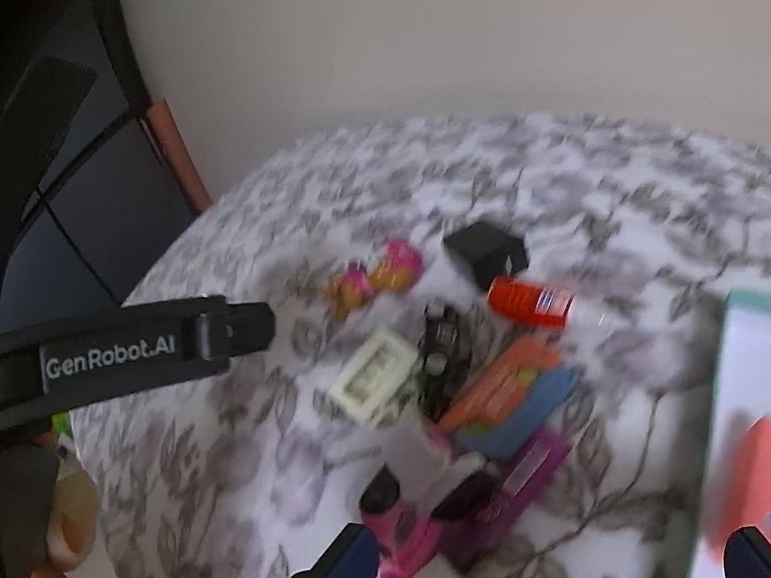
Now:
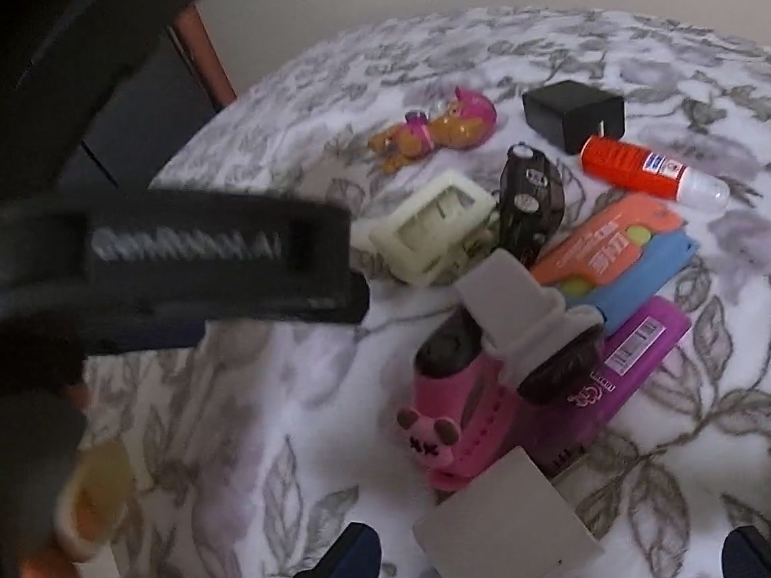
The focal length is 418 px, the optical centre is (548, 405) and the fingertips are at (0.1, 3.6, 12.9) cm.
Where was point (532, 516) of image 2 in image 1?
out of view
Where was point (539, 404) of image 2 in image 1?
[456, 520]
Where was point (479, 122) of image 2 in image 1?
[408, 269]
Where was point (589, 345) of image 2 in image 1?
[482, 479]
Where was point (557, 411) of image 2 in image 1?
[469, 524]
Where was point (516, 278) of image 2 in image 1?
[416, 444]
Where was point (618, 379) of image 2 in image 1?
[514, 496]
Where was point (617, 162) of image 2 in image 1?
[515, 304]
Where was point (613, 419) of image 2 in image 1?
[513, 526]
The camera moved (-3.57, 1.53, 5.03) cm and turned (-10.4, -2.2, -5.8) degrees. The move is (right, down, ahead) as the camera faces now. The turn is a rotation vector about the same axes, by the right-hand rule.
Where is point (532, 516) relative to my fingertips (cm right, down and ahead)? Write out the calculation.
In image 1: out of view, so can't triangulate
Depth ≈ 11.6 cm
Right of the camera = (x - centre x) * depth / focal length = (532 - 548) * 11.6 / 418 = -0.4 cm
Down from the camera = (y - centre y) * depth / focal length = (516 - 405) * 11.6 / 418 = 3.1 cm
From the fingertips = (right, down, depth) - fingertips = (-0.4, 3.1, 11.6) - (0.1, 3.6, 12.9) = (-0.5, -0.5, -1.3) cm
Between the fingers? yes
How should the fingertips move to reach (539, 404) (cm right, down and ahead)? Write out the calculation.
In image 1: (456, 520)
Lens distortion: too large to triangulate
Depth ≈ 13.7 cm
Right of the camera = (x - centre x) * depth / focal length = (539 - 548) * 13.7 / 418 = -0.3 cm
Down from the camera = (y - centre y) * depth / focal length = (404 - 405) * 13.7 / 418 = 0.0 cm
From the fingertips = (right, down, depth) - fingertips = (-0.3, 0.0, 13.7) - (0.1, 3.6, 12.9) = (-0.4, -3.6, 0.8) cm
Between the fingers? no
